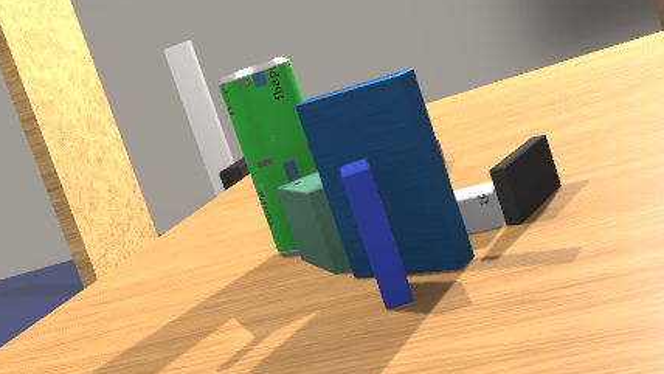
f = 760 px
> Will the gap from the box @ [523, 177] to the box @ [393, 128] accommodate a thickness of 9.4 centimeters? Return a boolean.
False
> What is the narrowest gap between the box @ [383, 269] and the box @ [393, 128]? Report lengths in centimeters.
1.1 centimeters.
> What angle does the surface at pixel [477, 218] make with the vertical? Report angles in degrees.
0°.
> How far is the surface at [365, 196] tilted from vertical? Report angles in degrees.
0°.
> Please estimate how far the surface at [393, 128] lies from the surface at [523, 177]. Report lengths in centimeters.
10.0 centimeters.
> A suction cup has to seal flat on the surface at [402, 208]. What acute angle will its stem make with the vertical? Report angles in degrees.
90°.
